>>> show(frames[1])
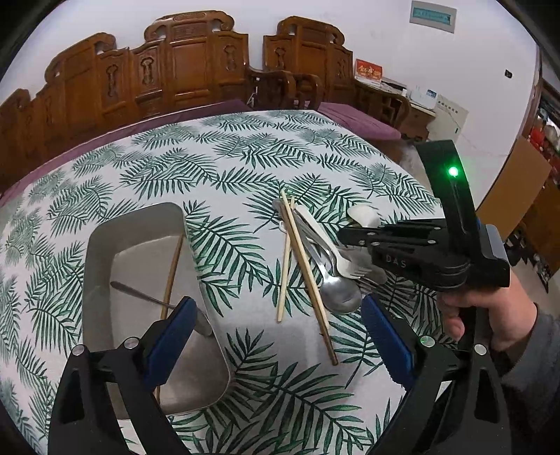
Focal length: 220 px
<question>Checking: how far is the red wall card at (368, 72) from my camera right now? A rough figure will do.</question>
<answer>Roughly 122cm</answer>
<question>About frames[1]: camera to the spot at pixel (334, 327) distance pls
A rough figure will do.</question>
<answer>Roughly 20cm</answer>
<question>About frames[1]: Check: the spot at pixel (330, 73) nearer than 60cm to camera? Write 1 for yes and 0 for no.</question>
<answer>0</answer>
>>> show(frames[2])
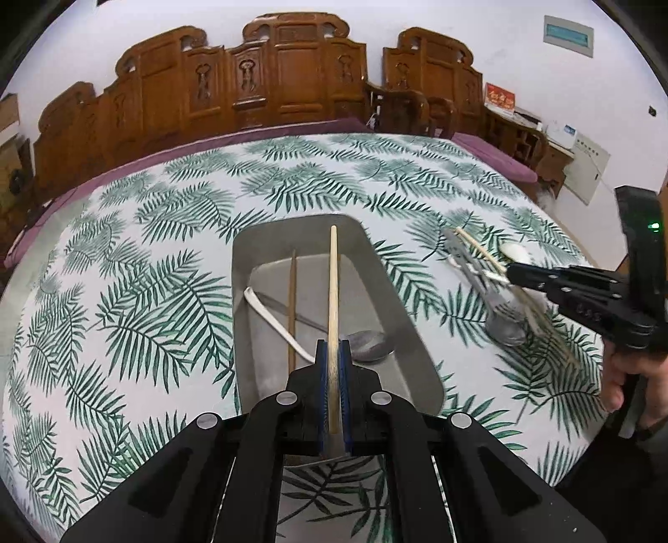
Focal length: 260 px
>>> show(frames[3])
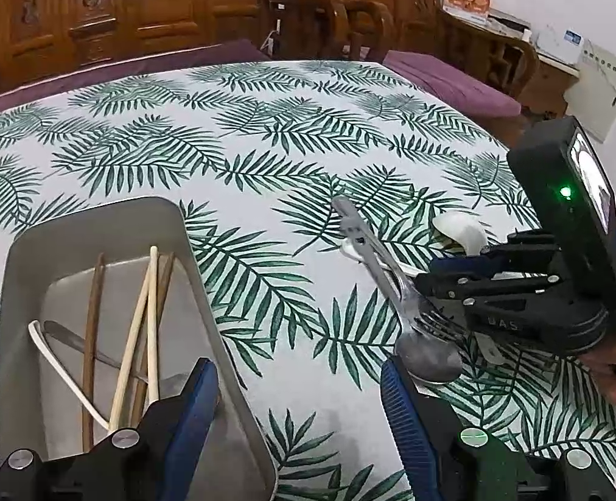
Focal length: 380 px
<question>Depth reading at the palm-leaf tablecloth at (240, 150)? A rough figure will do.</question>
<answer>Roughly 39cm</answer>
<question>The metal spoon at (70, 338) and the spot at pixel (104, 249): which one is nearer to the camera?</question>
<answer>The metal spoon at (70, 338)</answer>
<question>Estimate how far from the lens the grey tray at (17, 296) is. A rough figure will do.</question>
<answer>Roughly 18cm</answer>
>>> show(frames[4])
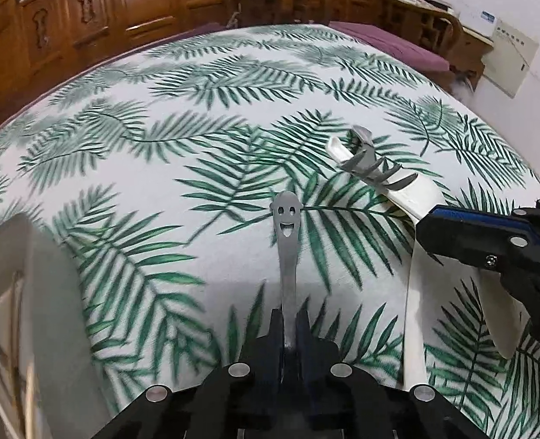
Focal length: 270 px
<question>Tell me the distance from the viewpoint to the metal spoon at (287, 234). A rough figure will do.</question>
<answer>Roughly 15cm</answer>
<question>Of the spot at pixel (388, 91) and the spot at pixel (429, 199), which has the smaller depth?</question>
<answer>The spot at pixel (429, 199)</answer>
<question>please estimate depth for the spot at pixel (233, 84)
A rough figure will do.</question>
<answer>Roughly 29cm</answer>
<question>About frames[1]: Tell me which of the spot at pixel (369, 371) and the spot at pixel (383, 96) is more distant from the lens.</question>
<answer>The spot at pixel (383, 96)</answer>
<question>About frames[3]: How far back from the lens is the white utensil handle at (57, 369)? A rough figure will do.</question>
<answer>Roughly 17cm</answer>
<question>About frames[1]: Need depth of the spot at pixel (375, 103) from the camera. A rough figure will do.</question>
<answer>Roughly 114cm</answer>
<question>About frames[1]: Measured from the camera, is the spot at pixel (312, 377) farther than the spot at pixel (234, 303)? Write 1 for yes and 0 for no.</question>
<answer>0</answer>
